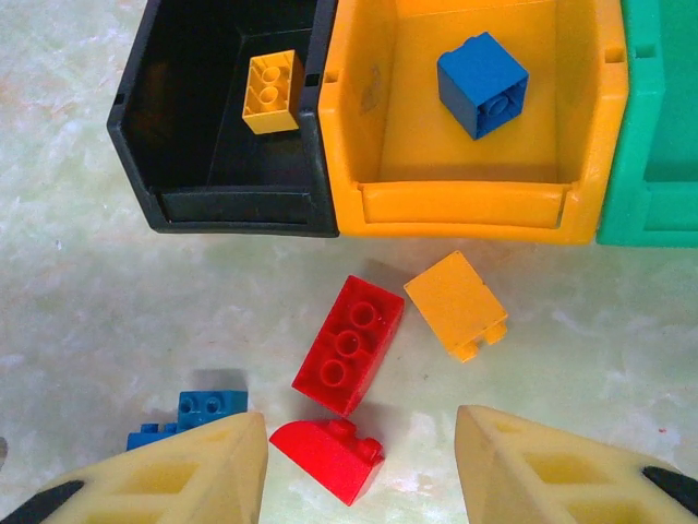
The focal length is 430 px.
Q: If the yellow lego near 273,92 is handed over to where the yellow brick near 456,304 sits, which way does it travel in the image, right or left?
A: Right
Q: Which side of the image centre is crowded by the orange container near 469,202, right or left?
A: Right
Q: Would it be wrong to say the gripper is to the right of the yellow lego near 273,92 in the wrist camera image?
A: No
Q: Reading the photo row by row from the top, which of the red brick near 349,344 or the curved red lego near 327,459 would you reach first?
A: The red brick
Q: If the image is rotated 180 degrees, which side of the yellow brick near 456,304 does the red brick near 349,344 end up on: left or right?
A: Right
